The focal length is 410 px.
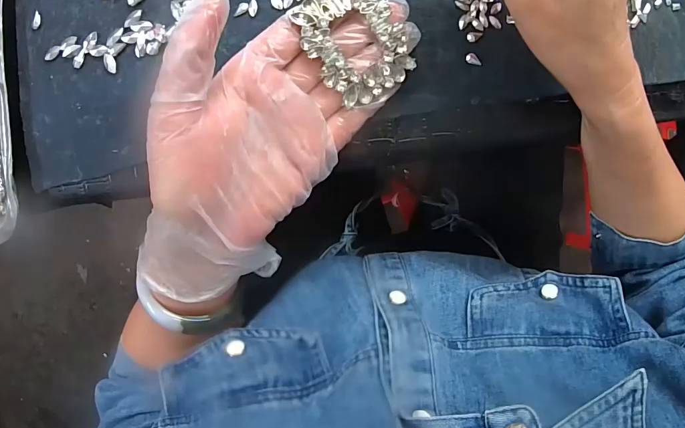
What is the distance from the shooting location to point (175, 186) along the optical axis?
0.540 feet

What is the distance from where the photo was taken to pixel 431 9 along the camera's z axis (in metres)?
0.211

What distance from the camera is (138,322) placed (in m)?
0.273

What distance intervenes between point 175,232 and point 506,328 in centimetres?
18.5

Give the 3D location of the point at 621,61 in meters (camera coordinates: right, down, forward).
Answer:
(0.134, -0.067, 0.152)

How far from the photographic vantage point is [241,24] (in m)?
0.210

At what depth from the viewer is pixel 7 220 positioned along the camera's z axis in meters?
0.213

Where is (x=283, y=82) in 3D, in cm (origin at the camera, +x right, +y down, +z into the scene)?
(-2.9, -6.3, 19.1)

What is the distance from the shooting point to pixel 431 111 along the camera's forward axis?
8.90 inches

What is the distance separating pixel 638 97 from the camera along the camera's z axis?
0.551ft

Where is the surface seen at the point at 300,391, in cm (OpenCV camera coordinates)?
(-2.3, 10.3, 21.9)

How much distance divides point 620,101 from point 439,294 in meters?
0.159

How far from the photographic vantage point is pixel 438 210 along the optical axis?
465mm

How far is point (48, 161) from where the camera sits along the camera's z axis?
222 millimetres

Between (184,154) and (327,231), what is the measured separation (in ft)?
0.823

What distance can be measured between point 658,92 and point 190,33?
0.307m
